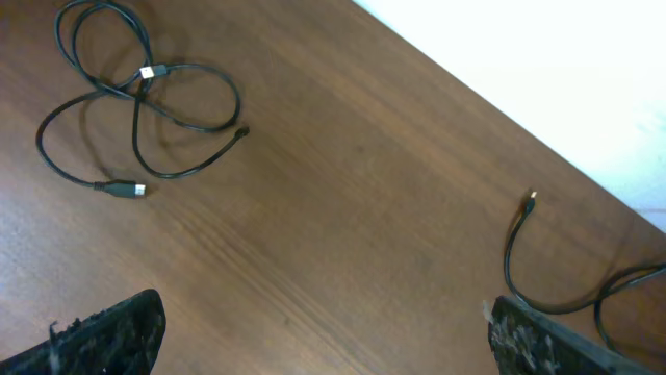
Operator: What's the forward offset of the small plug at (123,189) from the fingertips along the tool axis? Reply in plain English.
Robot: The axial distance from the jaws to the small plug at (123,189) is 298 mm.
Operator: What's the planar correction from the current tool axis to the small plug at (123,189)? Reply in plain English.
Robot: To center the small plug at (123,189) on the tool axis, the gripper moves 254 mm left and 101 mm down.
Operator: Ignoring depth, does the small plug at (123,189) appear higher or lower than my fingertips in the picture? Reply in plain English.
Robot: The small plug at (123,189) is higher in the picture.
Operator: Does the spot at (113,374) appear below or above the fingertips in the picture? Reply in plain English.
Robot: In the picture, the spot at (113,374) is below the fingertips.
